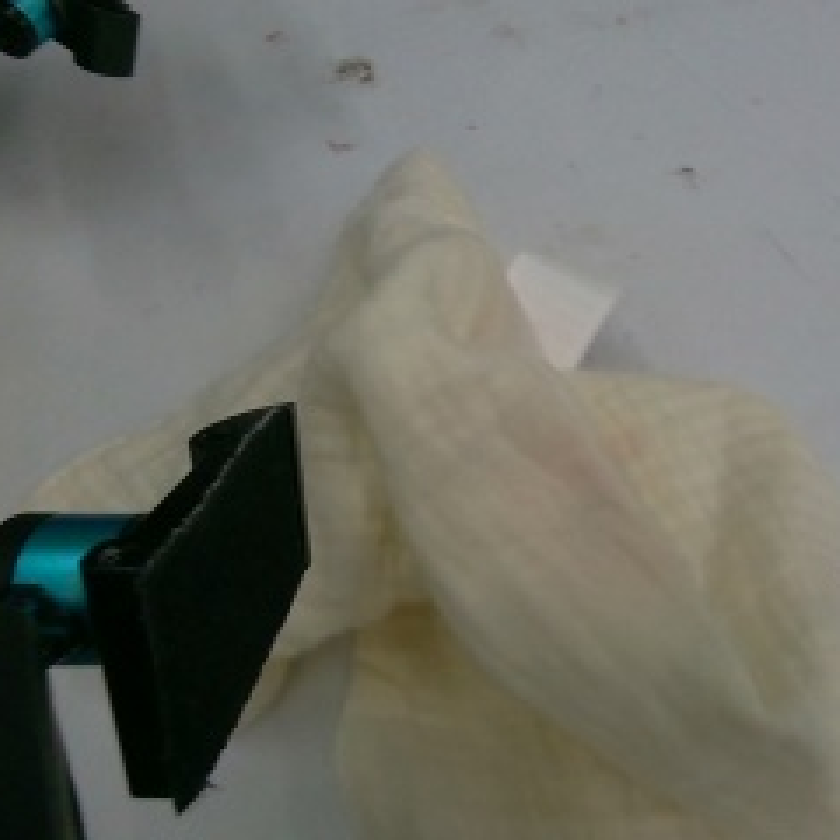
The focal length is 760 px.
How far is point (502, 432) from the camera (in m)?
0.13
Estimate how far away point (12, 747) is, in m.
0.05
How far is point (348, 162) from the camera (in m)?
0.30
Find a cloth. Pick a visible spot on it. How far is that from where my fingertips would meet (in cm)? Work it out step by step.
Where the fingertips would meet: pixel (559, 463), depth ≈ 11.2 cm
Cloth: pixel (547, 526), depth ≈ 13.1 cm
Forward = object depth − fingertip depth = 13.1 − 11.2 = 1.9 cm
Right of the fingertips ≈ -0.1 cm
Down from the fingertips ≈ 1.2 cm
Straight-line distance = √(forward² + right² + down²) = √(1.9² + (-0.1)² + 1.2²) = 2.2 cm
